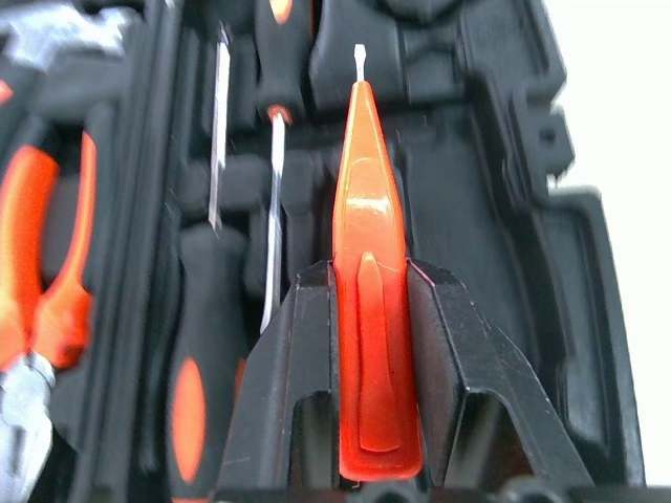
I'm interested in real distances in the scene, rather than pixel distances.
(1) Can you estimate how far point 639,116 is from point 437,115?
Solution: About 0.075m.
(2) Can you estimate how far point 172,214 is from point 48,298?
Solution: About 0.053m.
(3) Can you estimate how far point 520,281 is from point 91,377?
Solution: About 0.141m.
